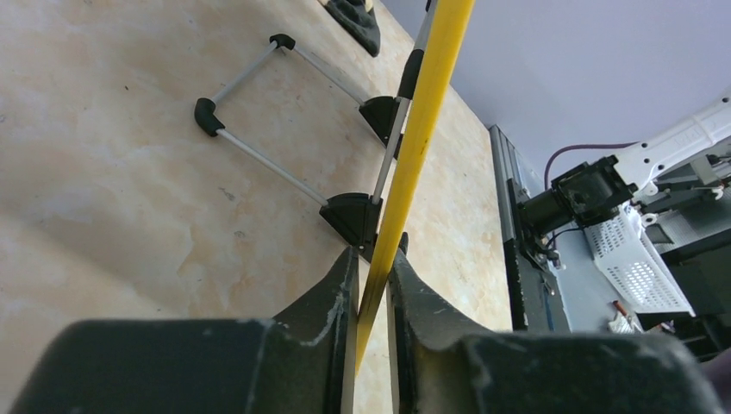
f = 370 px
<question>what's the real distance the whiteboard at (421, 113) to point (509, 276)
Options: 33.8 inches | 18.1 inches</question>
<answer>18.1 inches</answer>
<question>What's the range from the camera to the whiteboard at (421, 113)?
Options: 3.3 inches | 6.2 inches</question>
<answer>3.3 inches</answer>
<question>How far is point (305, 219) from where the picture was taken?
Options: 2.6 inches | 19.4 inches | 5.1 inches | 10.0 inches</question>
<answer>10.0 inches</answer>
<question>Find the distance between point (310, 197) and the camera.
Options: 10.6 inches | 19.3 inches</question>
<answer>10.6 inches</answer>
<question>Figure out whether point (509, 276) or point (172, 17) is nearer the camera.
Options: point (172, 17) | point (509, 276)</question>
<answer>point (172, 17)</answer>
